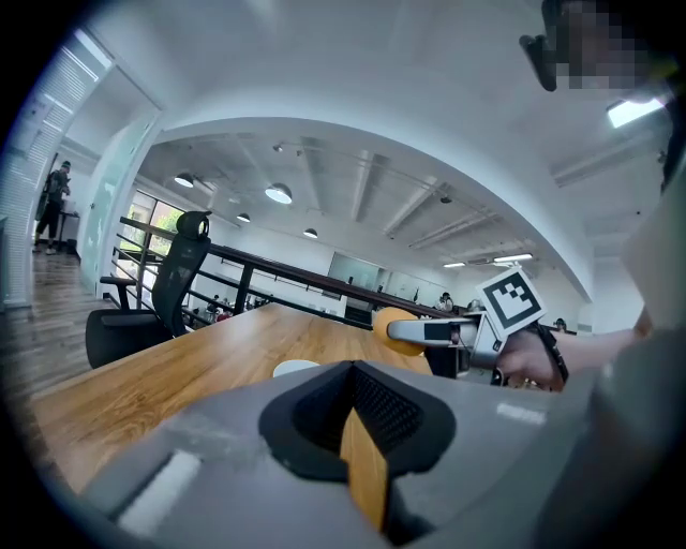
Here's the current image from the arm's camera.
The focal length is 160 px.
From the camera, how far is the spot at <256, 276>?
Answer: 6125 mm
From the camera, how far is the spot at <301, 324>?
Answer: 726 mm
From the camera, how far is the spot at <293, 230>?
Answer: 6133 mm
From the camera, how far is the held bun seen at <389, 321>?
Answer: 222 mm
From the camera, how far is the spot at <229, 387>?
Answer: 236 mm
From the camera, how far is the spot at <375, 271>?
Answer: 6394 mm
